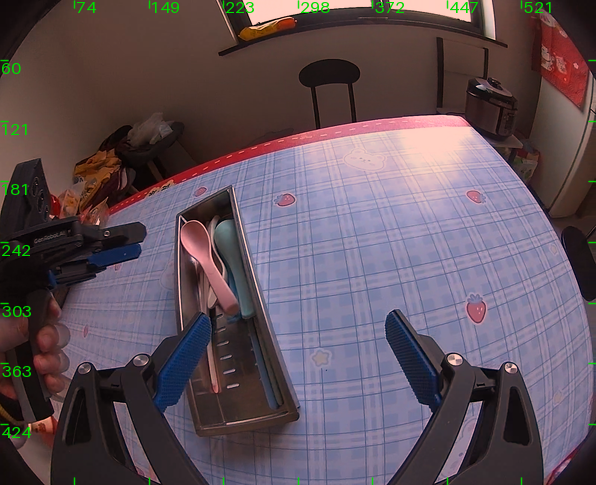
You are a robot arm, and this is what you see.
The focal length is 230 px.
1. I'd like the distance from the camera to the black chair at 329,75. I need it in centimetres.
71.4 cm
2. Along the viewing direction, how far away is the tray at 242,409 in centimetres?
17.9 cm
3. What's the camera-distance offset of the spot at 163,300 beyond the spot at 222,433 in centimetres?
14.2 cm
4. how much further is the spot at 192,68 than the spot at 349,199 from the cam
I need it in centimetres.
45.4 cm
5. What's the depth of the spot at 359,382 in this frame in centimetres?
17.3 cm
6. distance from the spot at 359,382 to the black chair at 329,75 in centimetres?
97.2 cm
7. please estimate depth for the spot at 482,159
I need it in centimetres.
26.8 cm
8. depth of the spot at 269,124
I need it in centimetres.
105.0 cm
